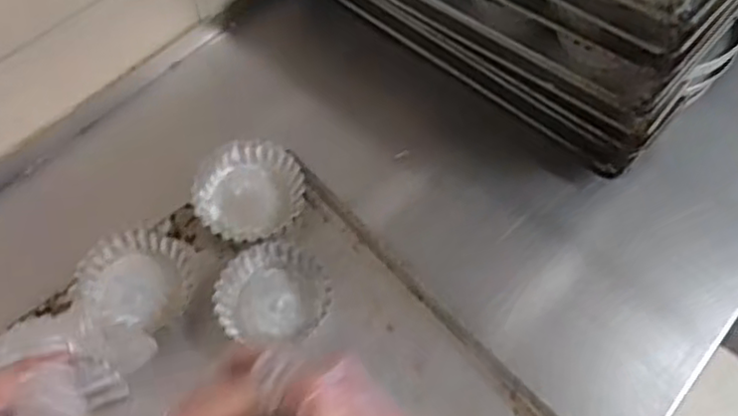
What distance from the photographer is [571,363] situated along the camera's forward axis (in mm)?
618

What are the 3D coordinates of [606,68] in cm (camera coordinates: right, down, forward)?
(21.3, -12.5, 62.7)

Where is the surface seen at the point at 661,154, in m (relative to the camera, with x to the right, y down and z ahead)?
(0.293, -0.053, 0.701)

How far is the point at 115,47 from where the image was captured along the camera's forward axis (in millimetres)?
752

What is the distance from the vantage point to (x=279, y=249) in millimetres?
633

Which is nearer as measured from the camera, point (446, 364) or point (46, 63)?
point (446, 364)

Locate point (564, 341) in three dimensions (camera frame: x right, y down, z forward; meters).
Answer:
(0.176, 0.120, 0.631)

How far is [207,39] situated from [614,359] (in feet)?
1.795

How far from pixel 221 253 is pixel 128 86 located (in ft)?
0.822

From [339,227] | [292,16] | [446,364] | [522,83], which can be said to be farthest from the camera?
[292,16]

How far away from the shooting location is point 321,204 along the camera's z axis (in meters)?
0.675

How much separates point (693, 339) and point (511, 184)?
0.228 meters

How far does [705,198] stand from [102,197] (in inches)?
24.79

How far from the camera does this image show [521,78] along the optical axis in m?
0.720

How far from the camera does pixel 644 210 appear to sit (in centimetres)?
68.7

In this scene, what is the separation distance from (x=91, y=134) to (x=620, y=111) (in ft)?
1.792

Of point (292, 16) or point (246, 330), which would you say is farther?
point (292, 16)

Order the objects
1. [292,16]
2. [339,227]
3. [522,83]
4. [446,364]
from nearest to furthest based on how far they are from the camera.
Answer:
[446,364], [339,227], [522,83], [292,16]

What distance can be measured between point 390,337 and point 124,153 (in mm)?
378

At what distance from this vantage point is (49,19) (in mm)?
689

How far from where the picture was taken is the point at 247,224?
66.5cm

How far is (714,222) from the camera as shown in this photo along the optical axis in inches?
26.59

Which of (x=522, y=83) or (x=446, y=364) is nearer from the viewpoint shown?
(x=446, y=364)
